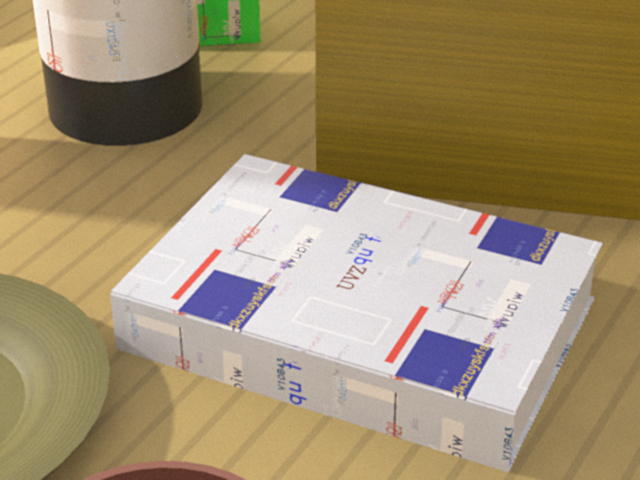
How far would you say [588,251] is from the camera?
2.028 feet

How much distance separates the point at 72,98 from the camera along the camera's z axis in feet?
2.444

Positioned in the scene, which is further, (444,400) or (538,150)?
(538,150)

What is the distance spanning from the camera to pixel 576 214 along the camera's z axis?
69.9 centimetres

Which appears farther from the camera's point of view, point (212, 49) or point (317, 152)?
point (212, 49)

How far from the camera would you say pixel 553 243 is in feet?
2.045

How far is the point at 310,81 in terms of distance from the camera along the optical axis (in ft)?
2.674

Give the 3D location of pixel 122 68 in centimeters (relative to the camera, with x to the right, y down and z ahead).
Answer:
(-10.5, -9.1, 72.8)

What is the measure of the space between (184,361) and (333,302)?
7.0 cm

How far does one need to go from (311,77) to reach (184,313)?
0.899ft

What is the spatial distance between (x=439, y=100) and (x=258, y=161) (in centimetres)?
9.4

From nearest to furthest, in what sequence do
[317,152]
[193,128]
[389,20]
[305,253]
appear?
[305,253]
[389,20]
[317,152]
[193,128]

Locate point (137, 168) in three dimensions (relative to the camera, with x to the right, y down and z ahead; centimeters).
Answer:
(-9.8, -3.8, 73.6)

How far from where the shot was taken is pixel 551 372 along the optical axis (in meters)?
0.596

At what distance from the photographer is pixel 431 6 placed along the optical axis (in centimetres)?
65.1

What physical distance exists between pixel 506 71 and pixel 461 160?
5.6cm

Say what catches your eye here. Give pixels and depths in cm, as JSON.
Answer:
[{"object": "book", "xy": [363, 306], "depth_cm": 58.6}]

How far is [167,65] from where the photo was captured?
0.739m
